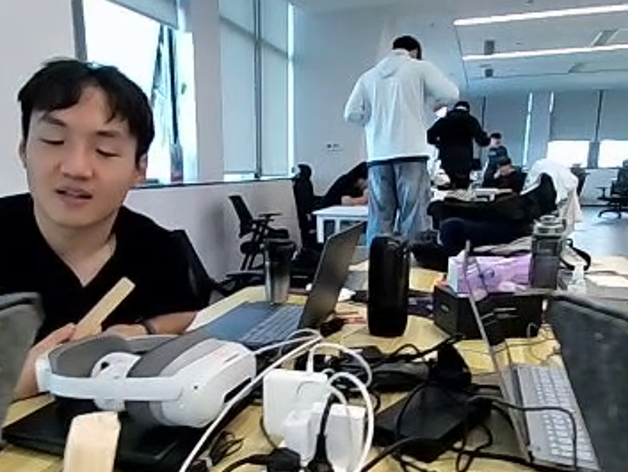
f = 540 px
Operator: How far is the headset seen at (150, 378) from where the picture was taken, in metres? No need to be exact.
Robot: 0.63 metres
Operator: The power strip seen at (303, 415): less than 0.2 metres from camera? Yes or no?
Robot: no
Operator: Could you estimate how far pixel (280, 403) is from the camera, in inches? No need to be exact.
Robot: 24 inches
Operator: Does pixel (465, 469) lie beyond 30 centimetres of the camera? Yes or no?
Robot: yes
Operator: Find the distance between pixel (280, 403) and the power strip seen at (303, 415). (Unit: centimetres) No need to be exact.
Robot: 4 centimetres
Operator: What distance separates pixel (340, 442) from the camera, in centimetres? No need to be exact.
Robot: 56 centimetres
